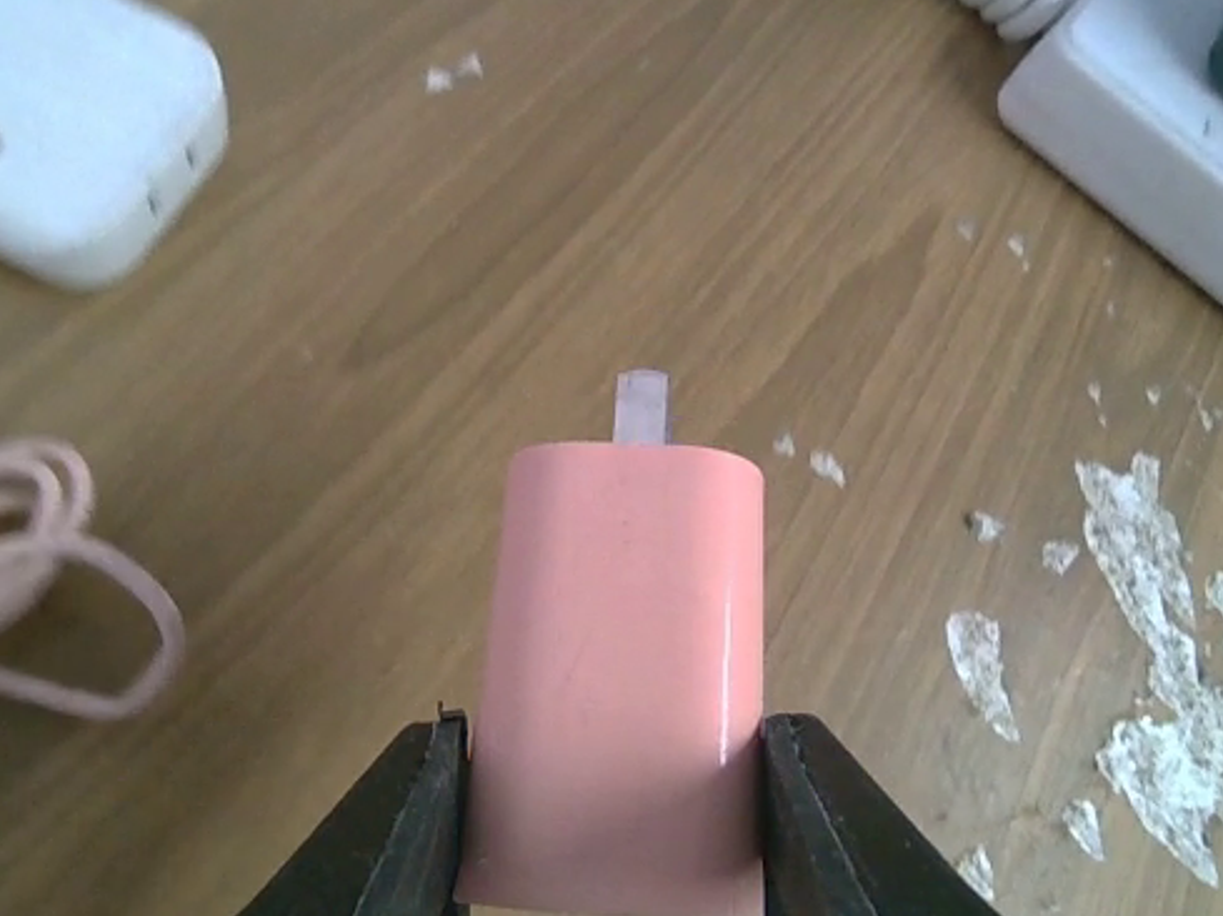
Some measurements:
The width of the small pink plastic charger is 2.5cm.
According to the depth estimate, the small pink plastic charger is 8.4cm from the camera.
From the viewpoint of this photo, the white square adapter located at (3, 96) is 17.6cm away.
